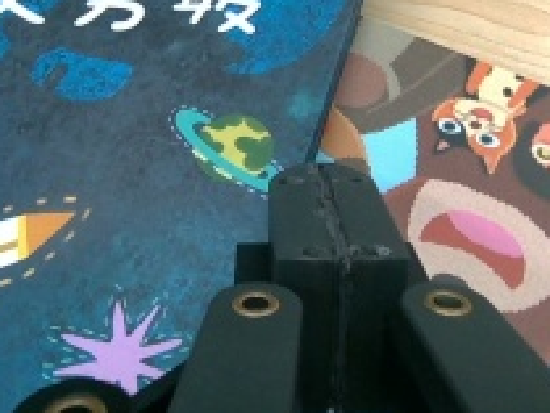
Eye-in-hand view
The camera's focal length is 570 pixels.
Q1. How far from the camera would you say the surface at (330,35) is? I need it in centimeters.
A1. About 13.0 cm.

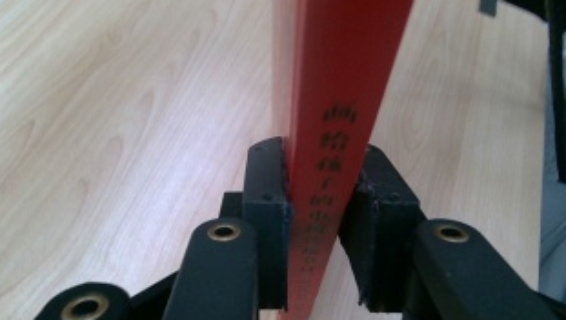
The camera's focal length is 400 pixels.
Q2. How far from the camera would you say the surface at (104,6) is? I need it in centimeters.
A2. About 36.7 cm.

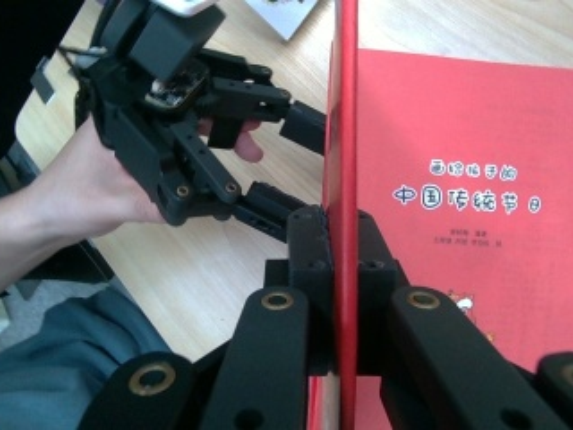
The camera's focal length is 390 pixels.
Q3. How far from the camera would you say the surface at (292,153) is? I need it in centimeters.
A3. About 33.5 cm.

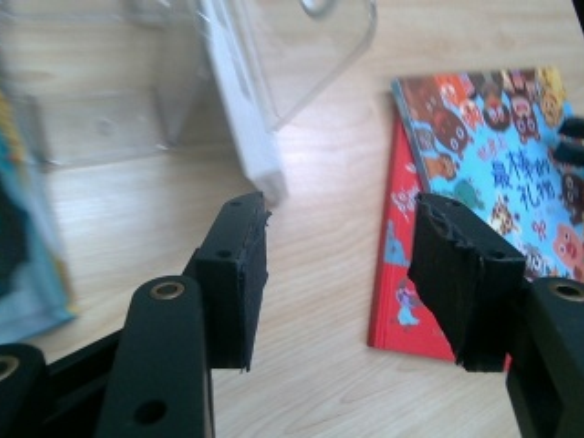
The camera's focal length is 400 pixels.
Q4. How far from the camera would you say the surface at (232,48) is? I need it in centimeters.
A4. About 17.8 cm.

